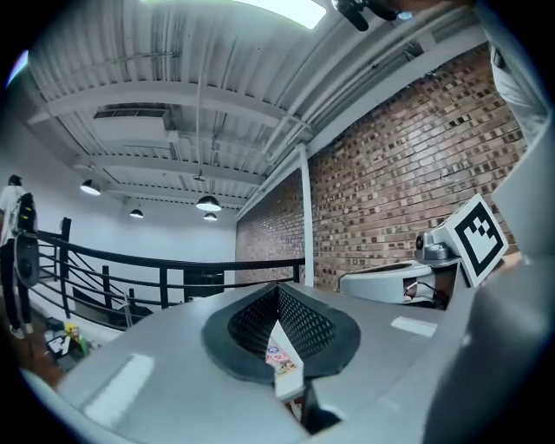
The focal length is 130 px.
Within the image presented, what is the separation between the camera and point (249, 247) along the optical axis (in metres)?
4.112

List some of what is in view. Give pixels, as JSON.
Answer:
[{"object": "sticker page", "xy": [279, 358]}]

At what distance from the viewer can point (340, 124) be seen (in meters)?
1.268

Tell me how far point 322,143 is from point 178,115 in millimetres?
2178

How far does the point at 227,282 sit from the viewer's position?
5.848 m

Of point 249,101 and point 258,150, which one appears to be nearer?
point 249,101

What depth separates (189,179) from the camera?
340.6 centimetres

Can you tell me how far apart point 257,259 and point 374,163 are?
3.148 meters

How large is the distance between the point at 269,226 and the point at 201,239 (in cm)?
403.0

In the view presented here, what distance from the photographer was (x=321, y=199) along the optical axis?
1522mm

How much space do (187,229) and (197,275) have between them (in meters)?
2.152

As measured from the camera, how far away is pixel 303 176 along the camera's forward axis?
5.260 ft

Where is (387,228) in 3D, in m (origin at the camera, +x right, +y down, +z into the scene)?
(0.844, 0.066, 0.836)

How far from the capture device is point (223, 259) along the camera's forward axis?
18.366 ft

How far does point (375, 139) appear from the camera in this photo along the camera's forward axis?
917 millimetres

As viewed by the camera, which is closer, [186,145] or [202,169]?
[186,145]

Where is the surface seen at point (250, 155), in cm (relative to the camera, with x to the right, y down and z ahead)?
(-57.9, -136.2, 257.5)

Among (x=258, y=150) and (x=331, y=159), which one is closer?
(x=331, y=159)
